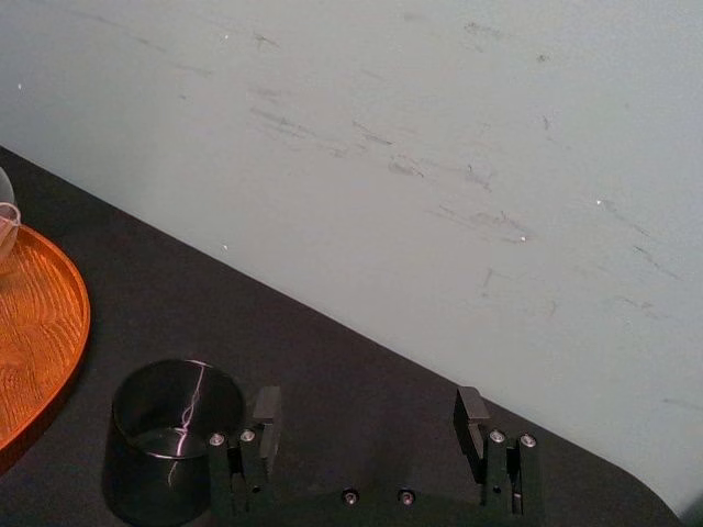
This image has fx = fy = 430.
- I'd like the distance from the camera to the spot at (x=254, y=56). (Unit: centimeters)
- Close to 37.6 centimeters.
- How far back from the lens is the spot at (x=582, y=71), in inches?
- The depth is 12.1 inches.
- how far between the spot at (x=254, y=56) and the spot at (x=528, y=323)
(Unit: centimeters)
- I'd say 33.8 centimeters.
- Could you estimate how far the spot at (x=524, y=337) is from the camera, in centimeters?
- 39.0 centimeters from the camera.
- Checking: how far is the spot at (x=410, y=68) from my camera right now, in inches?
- The spot at (x=410, y=68) sits about 13.5 inches away.
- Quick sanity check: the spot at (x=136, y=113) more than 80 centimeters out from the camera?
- no
